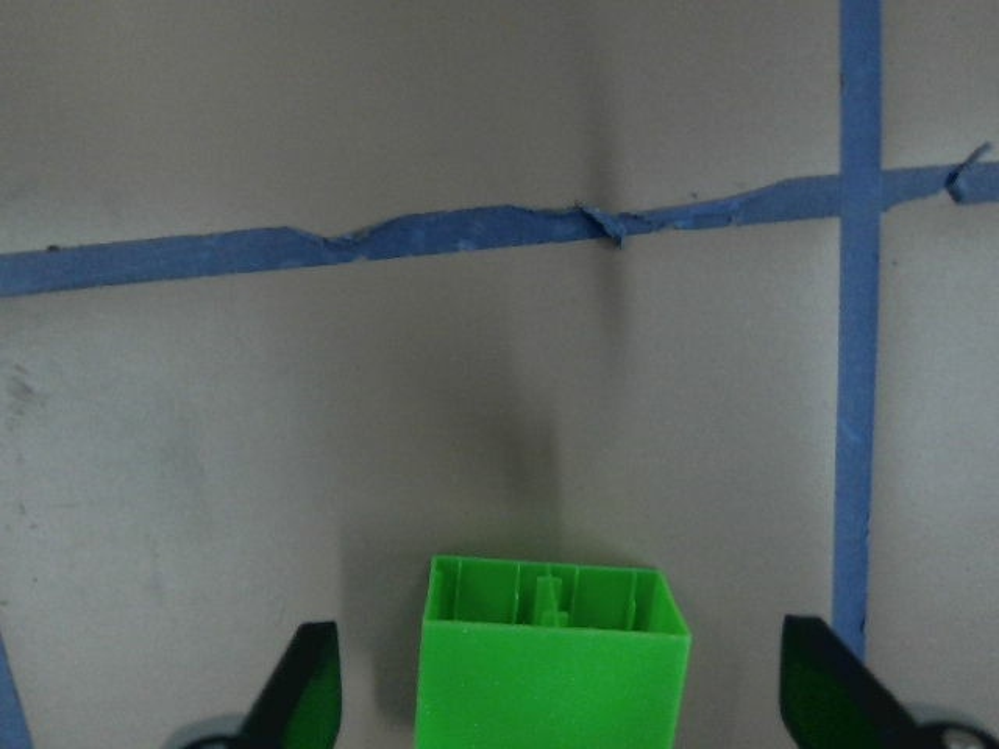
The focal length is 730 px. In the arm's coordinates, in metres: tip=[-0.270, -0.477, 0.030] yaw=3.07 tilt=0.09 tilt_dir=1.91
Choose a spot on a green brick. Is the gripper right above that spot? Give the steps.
Green brick: at (547, 656)
Where the gripper would land: (555, 633)
Offset right in the image: about -0.003 m
Offset up in the image: about -0.004 m
Image right, in the arm's axes = (cos(yaw), sin(yaw)) = (cos(3.07), sin(3.07)) = (-0.997, 0.072)
Image up, in the arm's axes = (-sin(yaw), cos(yaw)) = (-0.072, -0.997)
Move = offset right * image right + offset up * image up = -0.003 * (-0.997, 0.072) + (-0.004) * (-0.072, -0.997) = (0.003, 0.004) m
Target = tip + move = (-0.270, -0.477) + (0.003, 0.004) = (-0.267, -0.473) m
Distance to move = sqrt(0.003^2 + 0.004^2) = 0.005 m
Lined up (within 0.02 m)? 0.005 < 0.02, so yes
